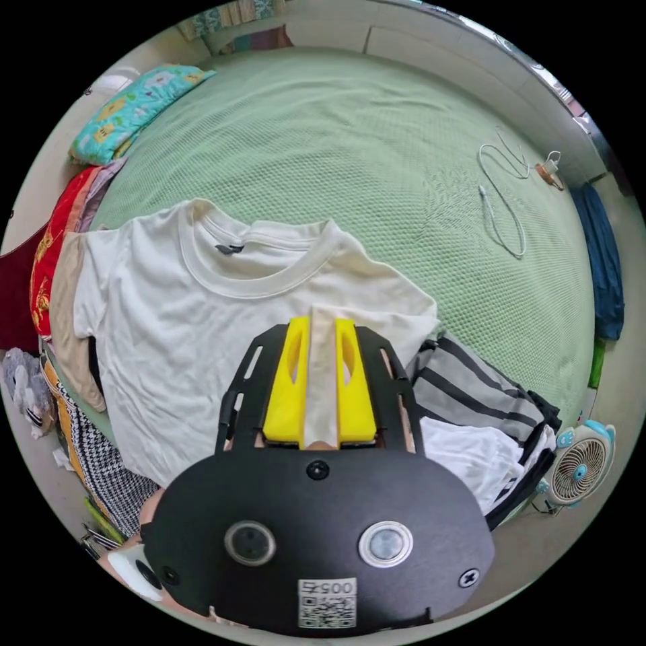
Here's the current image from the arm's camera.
Q: Camera distance of pixel (461, 454)? I need it in centimeters.
A: 13.1cm
Q: how far between pixel (461, 454) and pixel (338, 267)
I need it in centimeters.
A: 22.9cm
Q: How far away does pixel (195, 378) sit from the point where this was shot? I need it in centimeters.
A: 18.7cm
Q: From where this photo was taken, how far away is pixel (420, 262)? I need it in centimeters.
A: 19.0cm
